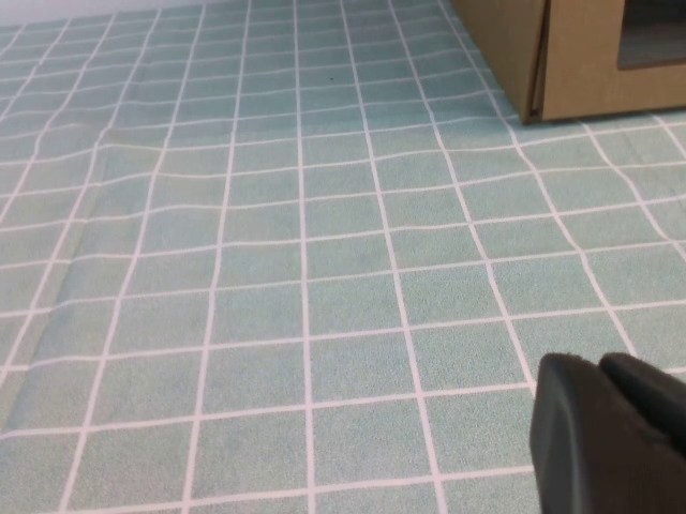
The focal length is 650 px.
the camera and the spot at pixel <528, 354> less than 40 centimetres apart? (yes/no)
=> Yes.
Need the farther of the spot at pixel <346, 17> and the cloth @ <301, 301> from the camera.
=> The spot at pixel <346, 17> is the more distant one.
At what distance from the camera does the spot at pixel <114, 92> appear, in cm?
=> Maybe 52.2 centimetres.
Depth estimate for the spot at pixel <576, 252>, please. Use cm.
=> 33.4 centimetres from the camera.
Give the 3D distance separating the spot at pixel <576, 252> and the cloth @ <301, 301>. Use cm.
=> I'd say 14.3 centimetres.
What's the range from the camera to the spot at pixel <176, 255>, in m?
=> It's about 0.356 metres away.
